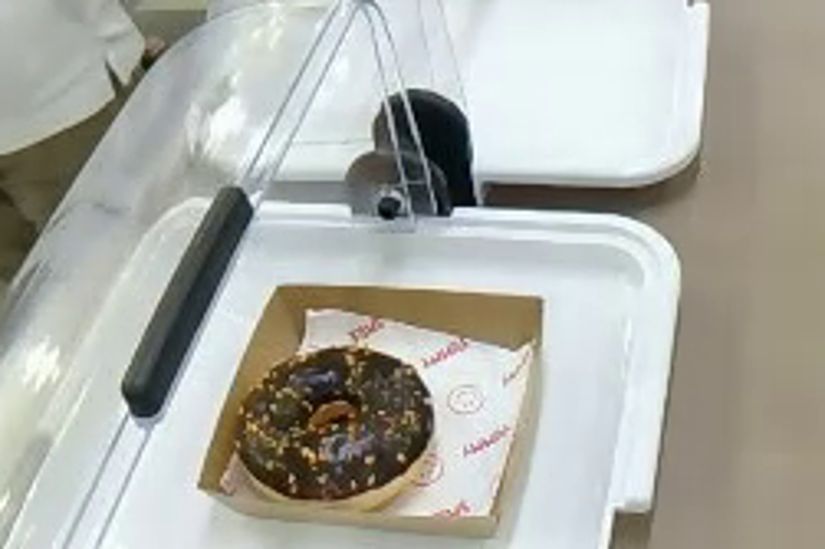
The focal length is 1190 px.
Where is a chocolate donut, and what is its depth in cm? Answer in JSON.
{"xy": [336, 432], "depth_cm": 54.5}
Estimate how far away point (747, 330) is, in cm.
59.9
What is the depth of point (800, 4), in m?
0.796
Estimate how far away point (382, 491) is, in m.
0.521
